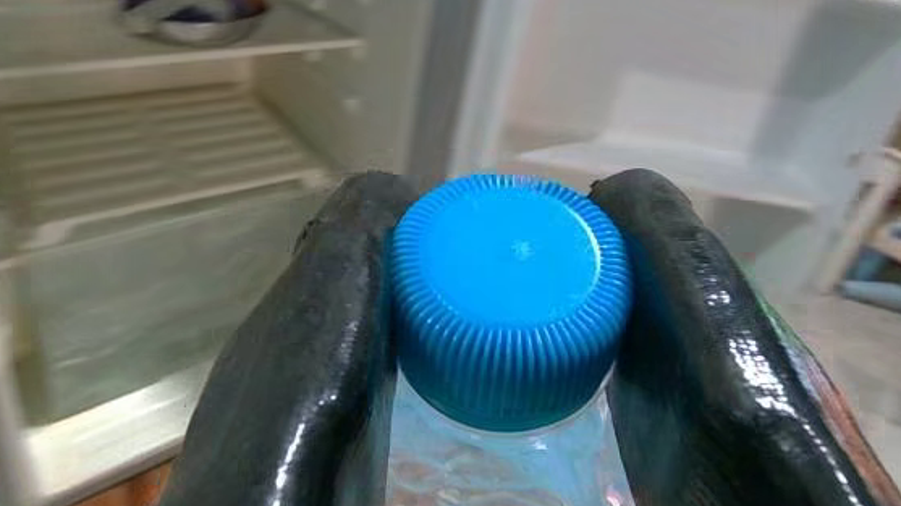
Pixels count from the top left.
Prompt: how wide would u say the blue cap is
Use centimeters.
Response: 2.7

